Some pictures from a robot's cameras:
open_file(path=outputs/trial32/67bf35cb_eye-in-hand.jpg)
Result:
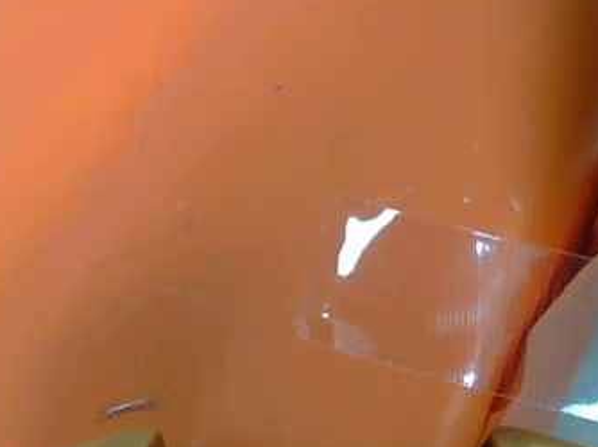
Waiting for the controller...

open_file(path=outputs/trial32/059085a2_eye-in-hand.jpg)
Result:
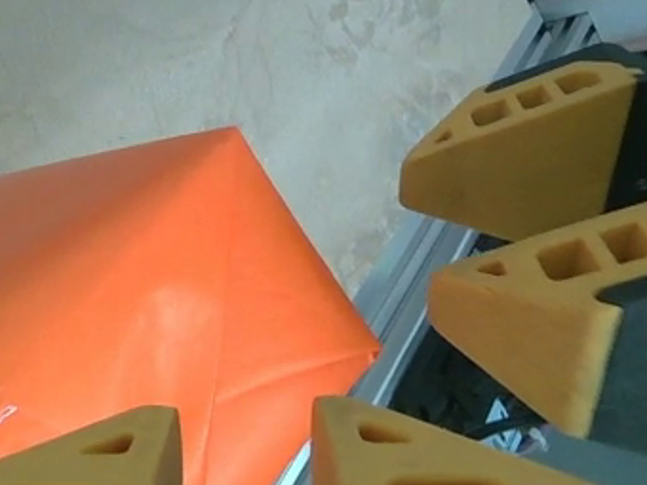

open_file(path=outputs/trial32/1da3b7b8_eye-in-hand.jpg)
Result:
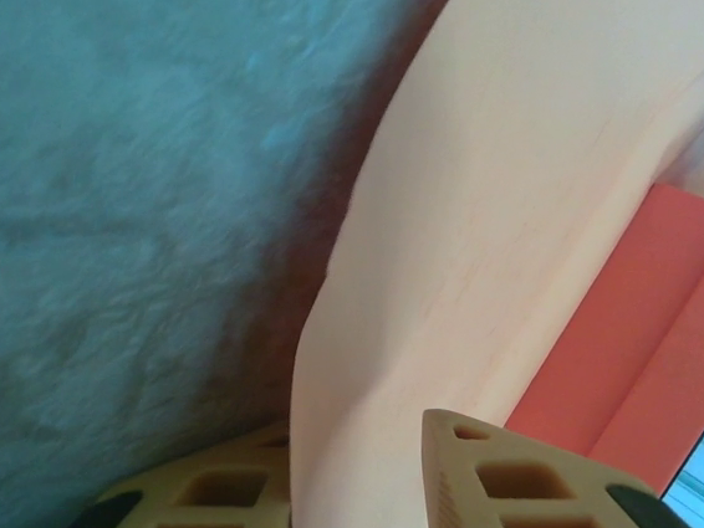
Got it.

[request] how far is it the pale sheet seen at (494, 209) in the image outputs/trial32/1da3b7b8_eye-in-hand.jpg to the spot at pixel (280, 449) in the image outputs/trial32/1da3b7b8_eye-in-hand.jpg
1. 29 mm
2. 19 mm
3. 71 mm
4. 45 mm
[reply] 3
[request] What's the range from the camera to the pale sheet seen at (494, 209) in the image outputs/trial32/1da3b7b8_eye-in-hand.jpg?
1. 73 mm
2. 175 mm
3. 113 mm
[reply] 3
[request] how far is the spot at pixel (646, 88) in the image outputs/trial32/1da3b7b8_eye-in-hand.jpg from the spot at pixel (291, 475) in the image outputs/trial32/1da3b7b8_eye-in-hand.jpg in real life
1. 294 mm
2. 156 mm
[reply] 2
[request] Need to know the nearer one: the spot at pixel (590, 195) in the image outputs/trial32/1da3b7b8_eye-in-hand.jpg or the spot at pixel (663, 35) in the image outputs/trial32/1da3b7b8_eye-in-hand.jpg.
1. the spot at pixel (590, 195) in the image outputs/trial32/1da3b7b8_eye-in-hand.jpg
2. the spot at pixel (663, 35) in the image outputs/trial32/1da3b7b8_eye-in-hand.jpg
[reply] 2
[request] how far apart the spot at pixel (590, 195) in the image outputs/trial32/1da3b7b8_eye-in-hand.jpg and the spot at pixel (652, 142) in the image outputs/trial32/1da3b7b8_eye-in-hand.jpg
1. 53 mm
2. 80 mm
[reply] 1
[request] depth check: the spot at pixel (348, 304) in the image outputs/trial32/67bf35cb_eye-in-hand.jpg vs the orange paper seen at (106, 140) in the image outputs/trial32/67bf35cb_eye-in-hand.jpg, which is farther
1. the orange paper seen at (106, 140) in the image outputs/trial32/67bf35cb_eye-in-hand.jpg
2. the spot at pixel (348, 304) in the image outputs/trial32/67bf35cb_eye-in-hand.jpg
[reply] 1
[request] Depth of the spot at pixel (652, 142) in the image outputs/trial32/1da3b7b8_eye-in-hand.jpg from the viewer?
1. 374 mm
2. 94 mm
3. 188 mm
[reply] 3
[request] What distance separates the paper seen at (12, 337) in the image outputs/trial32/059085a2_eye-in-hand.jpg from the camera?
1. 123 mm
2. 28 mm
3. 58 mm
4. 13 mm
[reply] 1
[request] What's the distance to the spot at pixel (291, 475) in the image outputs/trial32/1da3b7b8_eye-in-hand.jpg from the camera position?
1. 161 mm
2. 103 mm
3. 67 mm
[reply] 3
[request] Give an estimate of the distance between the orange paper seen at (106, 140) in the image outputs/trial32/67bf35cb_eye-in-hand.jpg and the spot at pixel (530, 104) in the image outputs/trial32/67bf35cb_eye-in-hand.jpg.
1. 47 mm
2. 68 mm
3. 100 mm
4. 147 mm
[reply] 2
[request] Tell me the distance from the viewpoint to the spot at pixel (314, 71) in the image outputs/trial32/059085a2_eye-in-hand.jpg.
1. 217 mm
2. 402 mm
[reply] 2
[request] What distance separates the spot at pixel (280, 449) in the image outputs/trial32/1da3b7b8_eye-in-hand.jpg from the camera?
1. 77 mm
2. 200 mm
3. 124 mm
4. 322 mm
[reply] 1
